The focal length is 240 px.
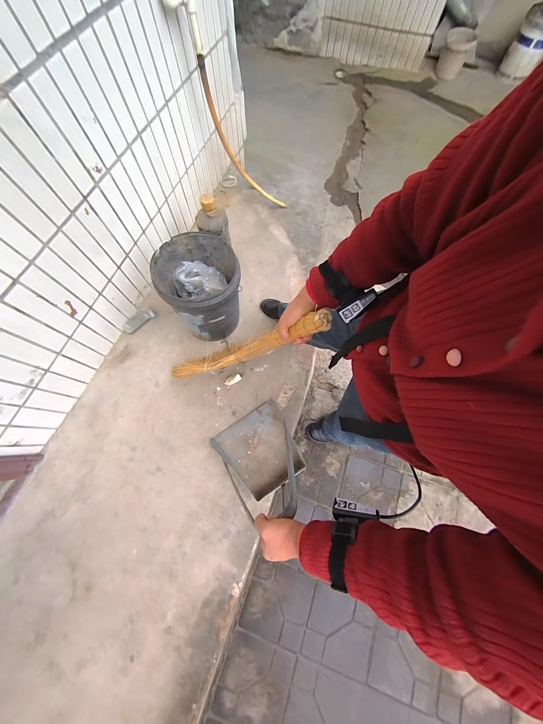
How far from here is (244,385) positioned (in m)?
1.110

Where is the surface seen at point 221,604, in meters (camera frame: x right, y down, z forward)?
(-0.178, 0.869, 0.864)

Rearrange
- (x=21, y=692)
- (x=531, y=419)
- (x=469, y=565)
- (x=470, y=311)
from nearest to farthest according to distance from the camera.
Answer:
(x=531, y=419) → (x=470, y=311) → (x=469, y=565) → (x=21, y=692)

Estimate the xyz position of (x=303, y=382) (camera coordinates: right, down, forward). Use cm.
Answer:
(15.0, 9.7, 112.9)

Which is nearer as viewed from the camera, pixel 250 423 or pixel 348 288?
pixel 348 288

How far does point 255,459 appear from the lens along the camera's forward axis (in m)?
1.002

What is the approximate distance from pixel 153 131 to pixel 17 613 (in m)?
1.859

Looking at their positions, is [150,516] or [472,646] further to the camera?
[150,516]

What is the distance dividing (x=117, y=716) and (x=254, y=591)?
1.683ft

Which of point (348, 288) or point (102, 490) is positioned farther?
point (102, 490)

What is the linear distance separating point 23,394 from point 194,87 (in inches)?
56.18

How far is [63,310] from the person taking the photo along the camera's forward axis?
0.849 m

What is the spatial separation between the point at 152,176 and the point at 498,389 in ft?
4.489

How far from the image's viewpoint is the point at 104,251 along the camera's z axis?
0.922m

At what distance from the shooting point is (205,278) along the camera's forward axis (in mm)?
1034

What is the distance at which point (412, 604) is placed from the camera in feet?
0.788

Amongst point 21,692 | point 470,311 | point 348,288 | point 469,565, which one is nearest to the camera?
point 470,311

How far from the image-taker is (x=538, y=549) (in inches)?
6.08

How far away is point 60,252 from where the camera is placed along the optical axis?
0.773 metres

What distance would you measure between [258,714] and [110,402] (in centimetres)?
129.1

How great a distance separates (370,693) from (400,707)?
0.373 feet

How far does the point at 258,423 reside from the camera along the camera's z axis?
104.9 cm

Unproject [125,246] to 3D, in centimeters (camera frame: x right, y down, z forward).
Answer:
(-62.0, -49.0, 102.5)
